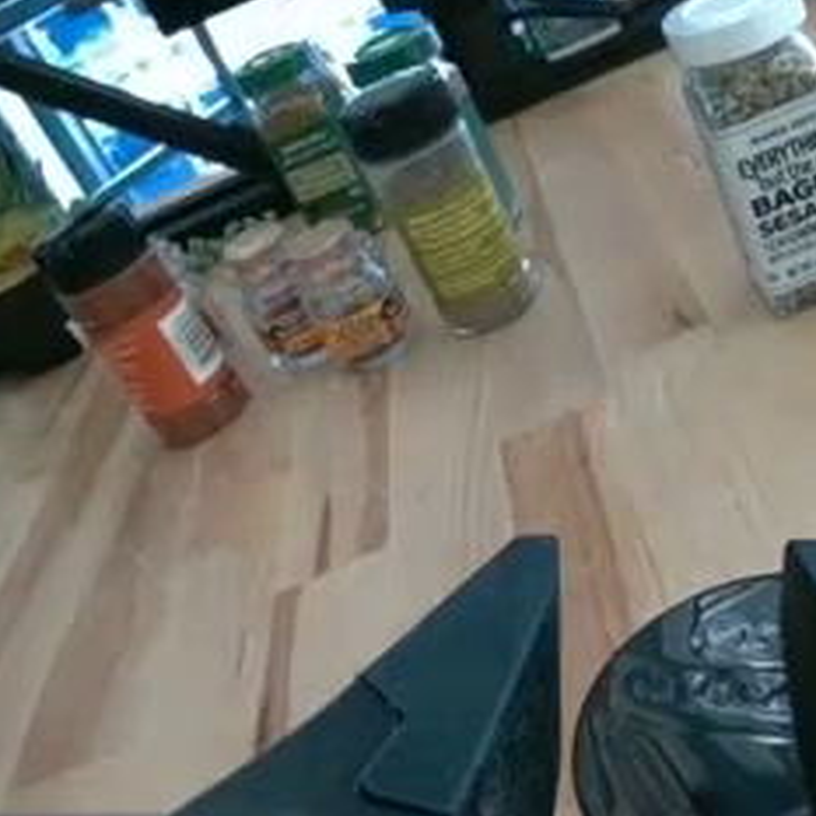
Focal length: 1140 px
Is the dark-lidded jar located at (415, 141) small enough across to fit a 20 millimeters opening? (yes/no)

no

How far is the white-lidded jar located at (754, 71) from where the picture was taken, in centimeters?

about 35.5 centimeters

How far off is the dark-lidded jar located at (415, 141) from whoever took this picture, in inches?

about 17.2 inches

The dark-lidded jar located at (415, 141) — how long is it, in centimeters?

about 11.0 centimeters

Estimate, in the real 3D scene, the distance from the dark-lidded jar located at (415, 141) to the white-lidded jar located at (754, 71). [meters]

about 0.144 meters

